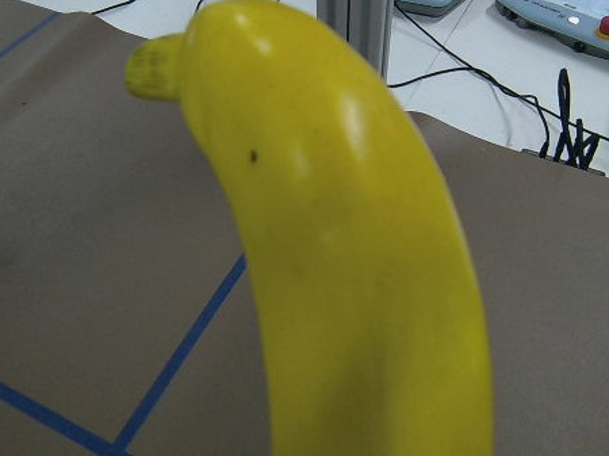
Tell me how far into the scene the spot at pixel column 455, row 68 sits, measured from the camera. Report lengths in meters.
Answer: Around 0.847 meters.
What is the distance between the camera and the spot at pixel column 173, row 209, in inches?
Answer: Around 21.6 inches.
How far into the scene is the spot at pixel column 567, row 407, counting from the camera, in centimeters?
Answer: Around 43.1 centimeters.
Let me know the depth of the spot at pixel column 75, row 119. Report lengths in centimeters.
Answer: Around 62.7 centimeters.
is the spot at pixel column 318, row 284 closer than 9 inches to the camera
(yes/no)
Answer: Yes.
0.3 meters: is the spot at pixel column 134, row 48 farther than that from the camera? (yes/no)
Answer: Yes.
